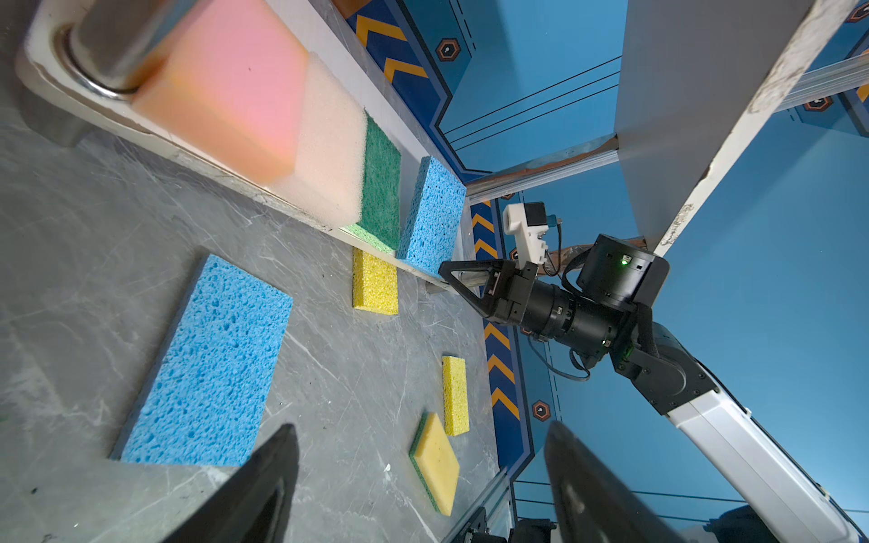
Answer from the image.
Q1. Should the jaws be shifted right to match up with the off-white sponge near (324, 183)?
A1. No

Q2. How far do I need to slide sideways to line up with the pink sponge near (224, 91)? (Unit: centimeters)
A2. left: 9.9

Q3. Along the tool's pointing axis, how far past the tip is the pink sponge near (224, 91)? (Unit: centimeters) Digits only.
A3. 11.7

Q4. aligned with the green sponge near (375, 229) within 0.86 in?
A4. No

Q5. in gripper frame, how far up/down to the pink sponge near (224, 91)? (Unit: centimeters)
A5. up: 9.3

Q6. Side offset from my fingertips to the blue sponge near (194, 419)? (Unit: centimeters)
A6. left: 14.0

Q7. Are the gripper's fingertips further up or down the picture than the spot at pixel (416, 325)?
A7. Down

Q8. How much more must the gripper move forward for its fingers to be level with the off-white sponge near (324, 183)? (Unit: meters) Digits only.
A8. 0.159

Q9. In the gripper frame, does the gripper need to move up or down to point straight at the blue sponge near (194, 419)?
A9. down

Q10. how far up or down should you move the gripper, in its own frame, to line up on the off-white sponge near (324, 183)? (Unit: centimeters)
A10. up: 3.9

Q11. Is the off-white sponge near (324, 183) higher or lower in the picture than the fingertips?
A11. Higher

